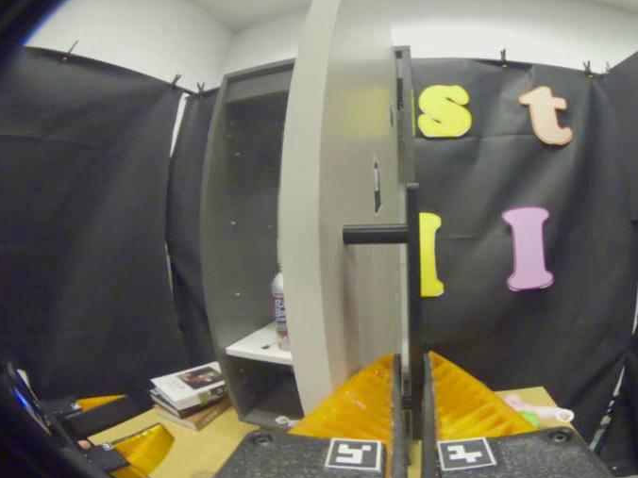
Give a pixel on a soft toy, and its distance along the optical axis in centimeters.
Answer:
(535, 409), 42.6 centimeters

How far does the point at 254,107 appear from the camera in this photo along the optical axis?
0.492 meters

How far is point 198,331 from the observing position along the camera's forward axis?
1024mm

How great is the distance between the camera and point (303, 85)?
4.86 inches

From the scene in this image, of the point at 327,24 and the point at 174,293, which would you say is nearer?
the point at 327,24

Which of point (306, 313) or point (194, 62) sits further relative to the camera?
point (194, 62)

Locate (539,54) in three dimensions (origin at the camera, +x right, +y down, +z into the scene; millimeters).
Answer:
(699, -765, 653)

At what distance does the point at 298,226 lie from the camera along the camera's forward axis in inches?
4.83

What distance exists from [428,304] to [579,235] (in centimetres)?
52.2

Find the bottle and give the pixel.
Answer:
(279,309)

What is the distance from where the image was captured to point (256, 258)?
62.7 cm

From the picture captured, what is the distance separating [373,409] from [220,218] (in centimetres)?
49.4

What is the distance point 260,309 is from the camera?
633mm

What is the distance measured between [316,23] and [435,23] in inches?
45.55

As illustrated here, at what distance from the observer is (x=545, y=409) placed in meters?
0.411

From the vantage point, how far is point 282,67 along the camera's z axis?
0.438 meters

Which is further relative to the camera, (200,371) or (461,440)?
(200,371)

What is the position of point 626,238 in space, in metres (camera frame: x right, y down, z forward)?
(0.874, -0.004, 0.534)

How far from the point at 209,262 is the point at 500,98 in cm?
97.4
